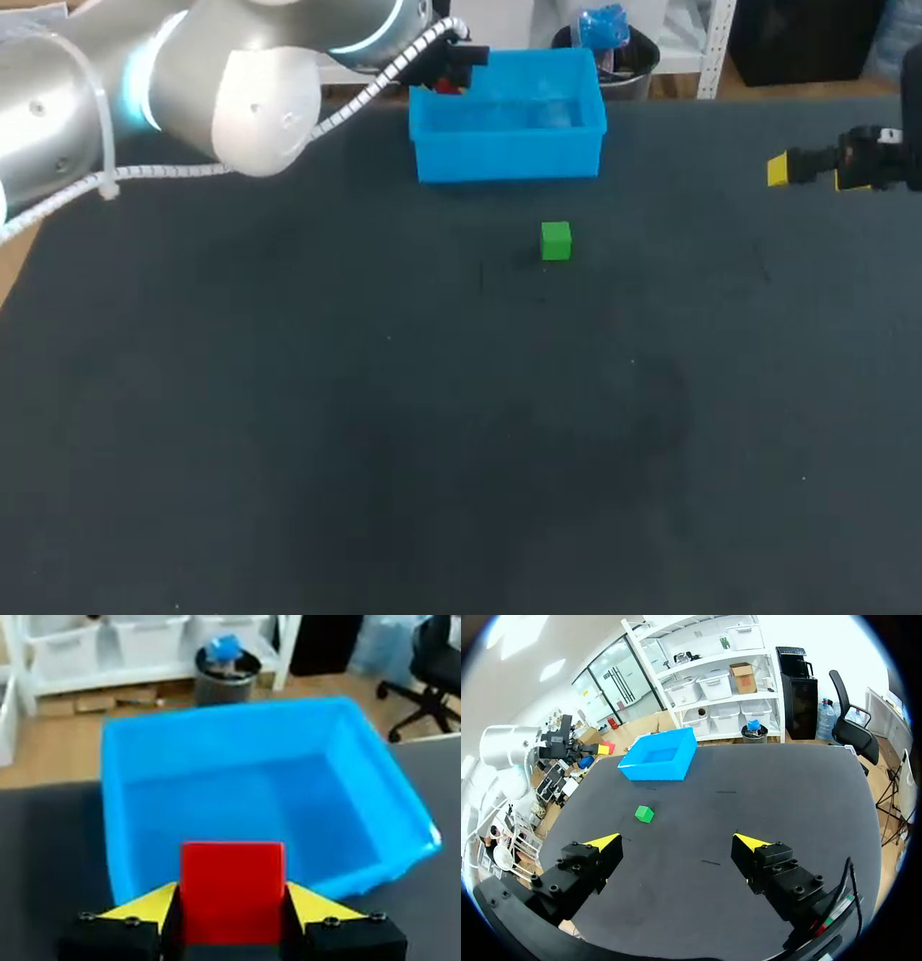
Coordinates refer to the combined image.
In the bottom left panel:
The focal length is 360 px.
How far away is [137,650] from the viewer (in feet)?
4.177

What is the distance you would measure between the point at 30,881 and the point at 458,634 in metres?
2.620

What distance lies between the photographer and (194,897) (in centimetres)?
11.2

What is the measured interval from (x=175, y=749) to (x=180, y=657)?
118.5 cm

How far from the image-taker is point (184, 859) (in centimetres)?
11.4

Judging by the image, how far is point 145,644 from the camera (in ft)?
4.125

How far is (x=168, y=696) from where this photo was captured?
4.845 ft

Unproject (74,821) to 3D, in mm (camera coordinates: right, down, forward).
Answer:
(-137, 31, 292)

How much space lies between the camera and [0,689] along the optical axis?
122.2 centimetres

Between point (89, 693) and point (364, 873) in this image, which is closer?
point (364, 873)

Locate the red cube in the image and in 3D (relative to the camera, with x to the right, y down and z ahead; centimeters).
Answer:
(234,889), at (0.1, 3.3, 11.2)

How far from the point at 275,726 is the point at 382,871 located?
0.161 metres

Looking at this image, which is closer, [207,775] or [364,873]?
[364,873]

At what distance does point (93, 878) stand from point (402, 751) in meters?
0.362

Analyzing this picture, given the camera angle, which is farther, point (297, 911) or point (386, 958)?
point (297, 911)

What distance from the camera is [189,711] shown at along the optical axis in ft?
0.928

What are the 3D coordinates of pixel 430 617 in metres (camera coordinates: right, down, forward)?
(0.958, -0.790, 1.355)

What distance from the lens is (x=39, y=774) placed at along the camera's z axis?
1206 millimetres
